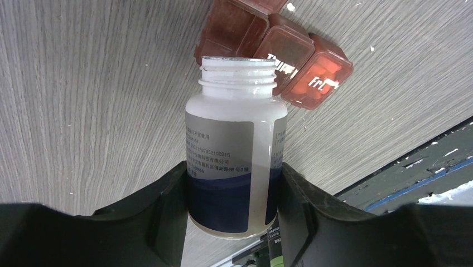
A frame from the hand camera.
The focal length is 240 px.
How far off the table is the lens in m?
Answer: 0.141 m
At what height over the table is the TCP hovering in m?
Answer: 0.055 m
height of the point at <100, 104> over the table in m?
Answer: 0.000 m
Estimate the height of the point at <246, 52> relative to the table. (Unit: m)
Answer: 0.022 m
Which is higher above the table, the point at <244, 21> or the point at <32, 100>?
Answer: the point at <244, 21>
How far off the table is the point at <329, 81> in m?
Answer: 0.024 m
